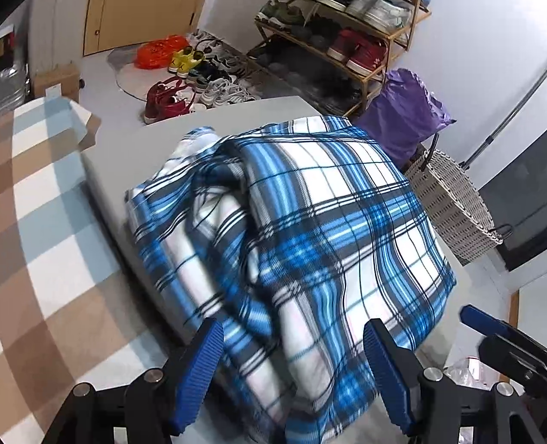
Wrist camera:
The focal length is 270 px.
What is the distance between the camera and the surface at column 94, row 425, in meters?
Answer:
About 0.052 meters.
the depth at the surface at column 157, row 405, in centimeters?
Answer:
Somewhere near 6.4 centimeters.
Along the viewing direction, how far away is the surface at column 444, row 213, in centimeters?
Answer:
77.8 centimeters, roughly.
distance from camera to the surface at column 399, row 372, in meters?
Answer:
Estimated at 0.076 meters.
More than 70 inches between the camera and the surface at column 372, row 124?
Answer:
No.
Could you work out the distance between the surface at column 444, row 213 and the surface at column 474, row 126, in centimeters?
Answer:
Roughly 50.1 centimeters in a straight line.
